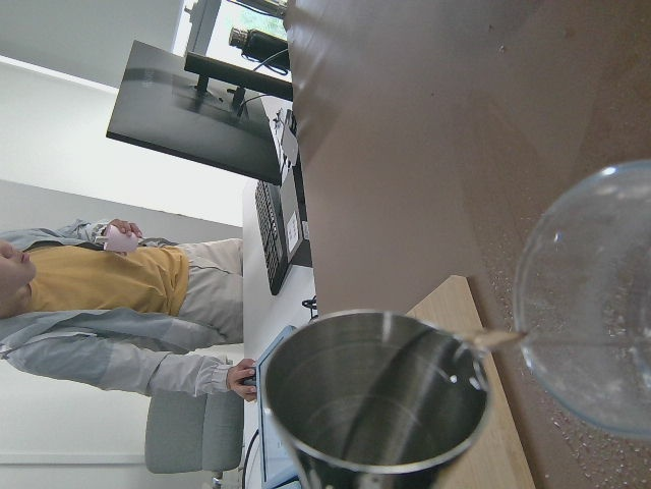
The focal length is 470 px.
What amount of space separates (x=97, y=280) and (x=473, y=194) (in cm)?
121.2

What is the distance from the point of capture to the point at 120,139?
807 millimetres

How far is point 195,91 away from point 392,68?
55.4 centimetres

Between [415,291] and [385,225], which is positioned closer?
[415,291]

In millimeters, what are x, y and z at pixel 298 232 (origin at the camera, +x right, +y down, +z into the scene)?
(-56, -30, 966)

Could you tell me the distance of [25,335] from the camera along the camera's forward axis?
1.194 m

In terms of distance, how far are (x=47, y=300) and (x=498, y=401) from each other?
126.8 cm

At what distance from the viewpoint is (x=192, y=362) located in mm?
1315

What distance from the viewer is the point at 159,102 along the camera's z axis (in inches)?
36.98

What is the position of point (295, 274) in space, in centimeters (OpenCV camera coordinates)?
(-7.2, 6.4, 111.9)

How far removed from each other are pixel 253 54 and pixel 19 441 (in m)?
1.950

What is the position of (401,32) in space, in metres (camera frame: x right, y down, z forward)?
(0.102, -0.292, 0.642)

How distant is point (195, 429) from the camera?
2.144 metres

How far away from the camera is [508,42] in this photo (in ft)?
1.464

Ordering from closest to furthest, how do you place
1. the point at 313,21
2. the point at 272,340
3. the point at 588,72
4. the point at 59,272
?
the point at 588,72 < the point at 313,21 < the point at 272,340 < the point at 59,272

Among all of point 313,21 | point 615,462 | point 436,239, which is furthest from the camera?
point 313,21

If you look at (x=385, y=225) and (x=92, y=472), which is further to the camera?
(x=92, y=472)

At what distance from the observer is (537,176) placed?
0.387 meters

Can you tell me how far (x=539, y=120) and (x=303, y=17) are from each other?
835 mm

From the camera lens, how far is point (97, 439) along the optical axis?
218.5cm

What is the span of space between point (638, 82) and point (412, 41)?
34.1cm

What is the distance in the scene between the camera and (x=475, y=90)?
477 mm

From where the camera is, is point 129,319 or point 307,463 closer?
point 307,463
